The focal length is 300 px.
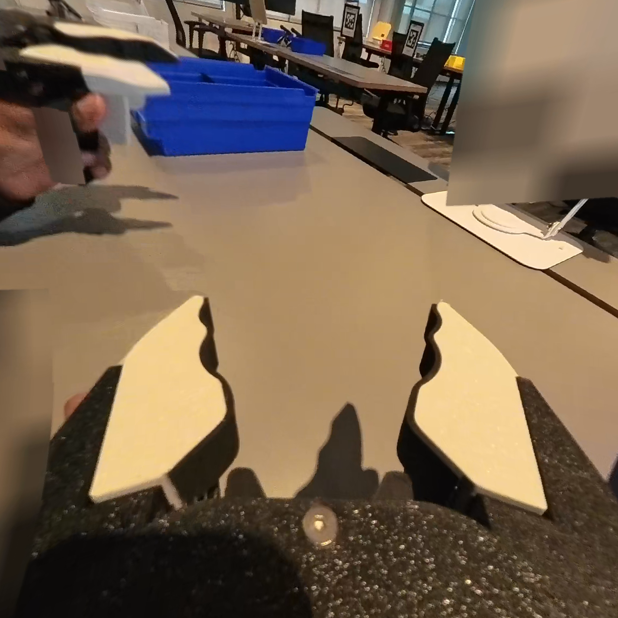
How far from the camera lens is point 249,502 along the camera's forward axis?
0.168ft

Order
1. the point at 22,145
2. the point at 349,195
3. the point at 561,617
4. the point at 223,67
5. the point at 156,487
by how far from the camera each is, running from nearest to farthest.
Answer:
the point at 561,617 < the point at 156,487 < the point at 22,145 < the point at 349,195 < the point at 223,67

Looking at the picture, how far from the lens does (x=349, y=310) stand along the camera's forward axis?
291mm

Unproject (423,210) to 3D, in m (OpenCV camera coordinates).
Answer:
(0.188, -0.160, 0.482)

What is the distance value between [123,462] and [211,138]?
0.560 metres

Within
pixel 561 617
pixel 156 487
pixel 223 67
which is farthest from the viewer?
pixel 223 67

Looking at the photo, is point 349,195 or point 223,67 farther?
point 223,67

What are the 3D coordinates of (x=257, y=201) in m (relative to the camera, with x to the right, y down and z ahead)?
(-0.071, -0.151, 0.427)

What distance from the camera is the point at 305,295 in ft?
0.975

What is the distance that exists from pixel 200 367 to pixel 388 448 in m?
0.161

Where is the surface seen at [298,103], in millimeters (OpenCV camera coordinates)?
(-16, -361, 534)

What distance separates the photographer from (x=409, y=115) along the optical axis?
270.0cm

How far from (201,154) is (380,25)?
622.3 centimetres

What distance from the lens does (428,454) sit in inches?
2.55

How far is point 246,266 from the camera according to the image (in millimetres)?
318

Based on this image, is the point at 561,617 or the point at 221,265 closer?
the point at 561,617

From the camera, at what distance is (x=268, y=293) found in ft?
0.961

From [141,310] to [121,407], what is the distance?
209mm

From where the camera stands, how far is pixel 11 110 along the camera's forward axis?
9.18 inches

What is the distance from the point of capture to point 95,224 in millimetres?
336

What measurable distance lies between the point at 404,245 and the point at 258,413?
29.2cm

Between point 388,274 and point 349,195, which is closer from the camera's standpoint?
point 388,274

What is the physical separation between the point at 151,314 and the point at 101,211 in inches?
7.41
